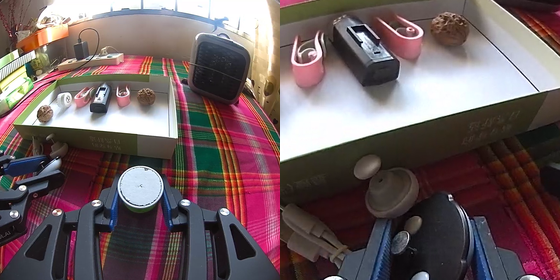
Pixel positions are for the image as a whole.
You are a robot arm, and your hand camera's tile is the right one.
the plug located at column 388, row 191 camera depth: 124 mm.
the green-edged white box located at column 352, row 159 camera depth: 124 mm.
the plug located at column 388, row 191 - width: 23 mm.
